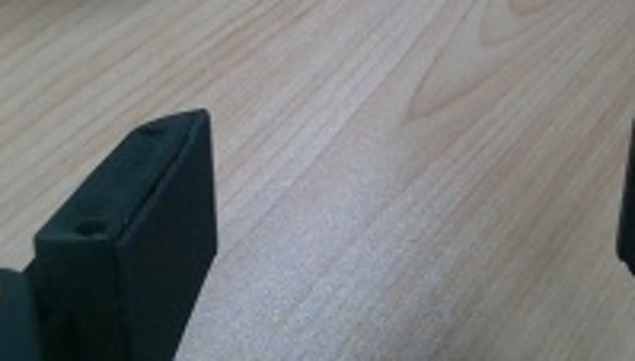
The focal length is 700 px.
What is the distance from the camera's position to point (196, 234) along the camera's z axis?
93 mm

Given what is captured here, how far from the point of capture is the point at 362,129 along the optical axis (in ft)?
0.542

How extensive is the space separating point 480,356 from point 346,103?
6.9cm

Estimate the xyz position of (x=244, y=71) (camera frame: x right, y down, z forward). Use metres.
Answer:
(-0.019, -0.028, 0.180)

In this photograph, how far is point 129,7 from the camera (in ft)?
0.655

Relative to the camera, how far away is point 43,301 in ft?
0.232

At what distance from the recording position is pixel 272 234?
0.495 ft

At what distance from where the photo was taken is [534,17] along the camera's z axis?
0.593 ft

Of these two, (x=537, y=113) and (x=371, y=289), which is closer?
(x=371, y=289)

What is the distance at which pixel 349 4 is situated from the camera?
0.627 feet

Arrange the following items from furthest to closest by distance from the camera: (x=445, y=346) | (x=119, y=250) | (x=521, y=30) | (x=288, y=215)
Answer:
(x=521, y=30) > (x=288, y=215) > (x=445, y=346) > (x=119, y=250)

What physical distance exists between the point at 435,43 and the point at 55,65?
0.102 m

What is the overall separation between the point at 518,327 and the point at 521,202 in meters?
0.028

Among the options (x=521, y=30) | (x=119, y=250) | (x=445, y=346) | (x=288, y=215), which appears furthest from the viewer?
(x=521, y=30)

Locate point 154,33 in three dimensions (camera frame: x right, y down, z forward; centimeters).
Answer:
(-4.5, -4.1, 19.2)

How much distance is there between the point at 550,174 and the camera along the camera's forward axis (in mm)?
152

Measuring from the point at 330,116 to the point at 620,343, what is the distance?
8.1cm

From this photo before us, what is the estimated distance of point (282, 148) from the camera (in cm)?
16.4

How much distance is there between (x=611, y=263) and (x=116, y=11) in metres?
0.147

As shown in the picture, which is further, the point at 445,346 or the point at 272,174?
the point at 272,174

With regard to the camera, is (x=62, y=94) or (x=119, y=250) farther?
(x=62, y=94)

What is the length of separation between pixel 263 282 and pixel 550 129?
2.94 inches

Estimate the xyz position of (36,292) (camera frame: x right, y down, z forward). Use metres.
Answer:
(-0.027, 0.011, 0.070)
